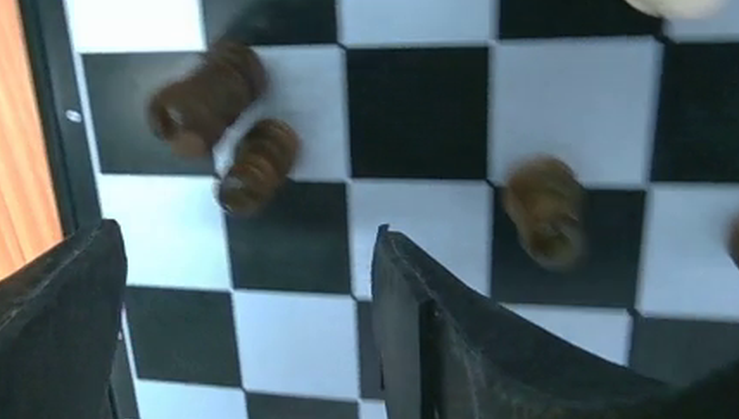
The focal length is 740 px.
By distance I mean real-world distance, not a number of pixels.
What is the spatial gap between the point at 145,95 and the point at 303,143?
0.129 feet

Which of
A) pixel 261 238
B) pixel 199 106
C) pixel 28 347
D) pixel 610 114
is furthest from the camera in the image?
pixel 261 238

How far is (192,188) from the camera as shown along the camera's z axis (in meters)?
0.179

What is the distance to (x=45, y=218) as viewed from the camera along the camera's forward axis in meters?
0.208

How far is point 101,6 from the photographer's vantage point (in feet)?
0.528

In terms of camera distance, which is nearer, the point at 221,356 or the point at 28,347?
the point at 28,347

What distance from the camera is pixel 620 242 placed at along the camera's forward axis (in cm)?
17.1

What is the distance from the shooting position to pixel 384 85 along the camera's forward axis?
0.162 m

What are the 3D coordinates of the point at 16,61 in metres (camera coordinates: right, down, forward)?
(-0.095, -0.040, 0.188)

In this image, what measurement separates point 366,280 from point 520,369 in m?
0.105

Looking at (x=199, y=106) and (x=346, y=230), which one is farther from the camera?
(x=346, y=230)

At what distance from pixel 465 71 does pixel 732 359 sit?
90 millimetres

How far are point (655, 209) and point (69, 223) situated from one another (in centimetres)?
14.0

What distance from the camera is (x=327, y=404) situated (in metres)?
0.202

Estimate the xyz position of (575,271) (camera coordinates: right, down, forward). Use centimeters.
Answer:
(4.6, 1.4, 17.6)

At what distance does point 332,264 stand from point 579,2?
8.1cm

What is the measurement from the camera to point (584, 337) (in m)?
0.183

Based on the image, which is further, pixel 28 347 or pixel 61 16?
pixel 61 16

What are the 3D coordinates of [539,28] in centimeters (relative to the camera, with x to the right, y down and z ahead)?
(3.4, -3.7, 15.3)

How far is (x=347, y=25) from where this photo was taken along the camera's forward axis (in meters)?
0.157

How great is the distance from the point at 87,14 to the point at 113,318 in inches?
2.85

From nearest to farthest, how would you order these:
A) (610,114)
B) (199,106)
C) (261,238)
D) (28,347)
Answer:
(28,347) → (199,106) → (610,114) → (261,238)

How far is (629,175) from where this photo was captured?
0.539ft
